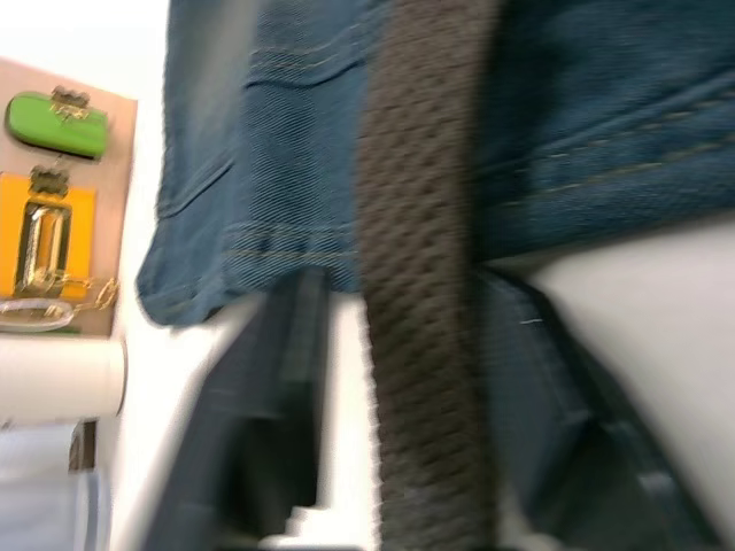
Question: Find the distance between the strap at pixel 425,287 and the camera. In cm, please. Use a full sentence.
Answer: As far as I can tell, the strap at pixel 425,287 is 7.7 cm from the camera.

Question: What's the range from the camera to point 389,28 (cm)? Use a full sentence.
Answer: In camera coordinates, point 389,28 has a depth of 8.4 cm.

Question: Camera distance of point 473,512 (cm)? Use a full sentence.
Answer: From where the picture was taken, point 473,512 is about 7.2 cm away.

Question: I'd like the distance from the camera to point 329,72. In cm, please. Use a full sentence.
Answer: From the lens, point 329,72 is about 12.3 cm away.

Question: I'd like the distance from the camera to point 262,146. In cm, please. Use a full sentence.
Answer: From the lens, point 262,146 is about 12.4 cm away.

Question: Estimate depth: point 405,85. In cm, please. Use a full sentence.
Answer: Point 405,85 is at a depth of 7.9 cm.

